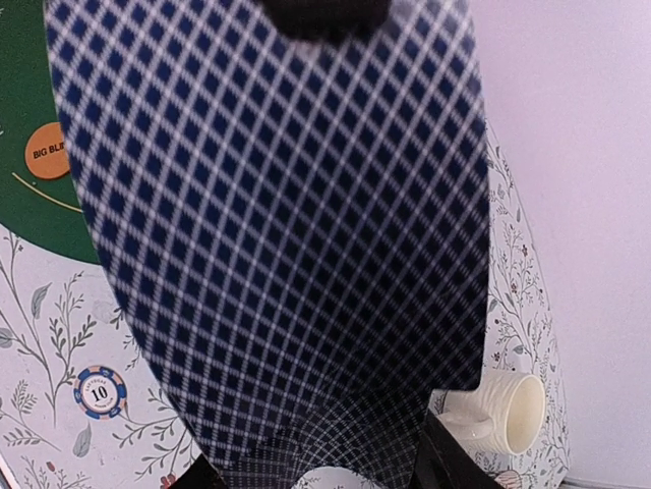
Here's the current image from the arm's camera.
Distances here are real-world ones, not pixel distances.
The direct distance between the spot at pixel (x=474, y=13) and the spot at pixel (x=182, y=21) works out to 612 millimeters.
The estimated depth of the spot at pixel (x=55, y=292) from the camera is 193 millimeters.
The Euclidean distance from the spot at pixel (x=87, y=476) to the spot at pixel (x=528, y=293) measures 577 millimeters.
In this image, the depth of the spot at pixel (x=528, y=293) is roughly 469 millimeters.
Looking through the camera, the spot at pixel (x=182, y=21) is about 34 millimeters away.
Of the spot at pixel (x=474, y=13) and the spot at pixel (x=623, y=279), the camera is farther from the spot at pixel (x=474, y=13).
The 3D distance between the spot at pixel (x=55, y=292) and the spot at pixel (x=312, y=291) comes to 238 millimeters.
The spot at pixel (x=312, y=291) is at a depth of 55 millimeters.
